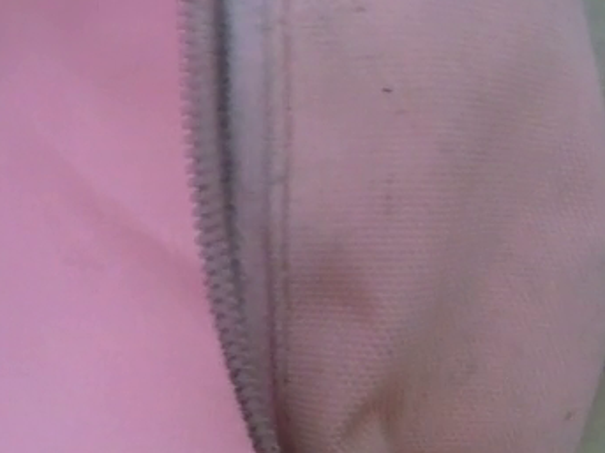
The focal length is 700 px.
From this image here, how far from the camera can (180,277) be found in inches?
6.89

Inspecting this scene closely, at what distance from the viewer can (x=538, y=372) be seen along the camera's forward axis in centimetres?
10.9

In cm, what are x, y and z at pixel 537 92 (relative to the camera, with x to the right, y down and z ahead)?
(3.7, -2.1, 10.7)

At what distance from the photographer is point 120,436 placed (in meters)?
0.180

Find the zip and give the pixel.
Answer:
(216, 178)

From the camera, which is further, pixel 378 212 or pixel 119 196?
pixel 119 196

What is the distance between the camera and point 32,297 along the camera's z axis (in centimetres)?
19.5

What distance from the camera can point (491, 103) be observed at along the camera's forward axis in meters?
0.100

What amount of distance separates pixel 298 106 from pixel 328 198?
1.2 centimetres

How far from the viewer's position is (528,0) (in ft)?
0.358

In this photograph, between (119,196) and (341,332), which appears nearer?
(341,332)

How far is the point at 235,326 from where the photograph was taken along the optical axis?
7.6 centimetres

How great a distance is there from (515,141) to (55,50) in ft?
0.455

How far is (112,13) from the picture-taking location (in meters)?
0.186

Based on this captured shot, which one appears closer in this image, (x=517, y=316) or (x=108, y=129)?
(x=517, y=316)

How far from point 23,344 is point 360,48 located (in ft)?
0.480

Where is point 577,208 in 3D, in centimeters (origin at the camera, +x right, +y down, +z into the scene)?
(4.7, -0.3, 11.5)

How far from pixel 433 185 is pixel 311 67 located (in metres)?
0.022
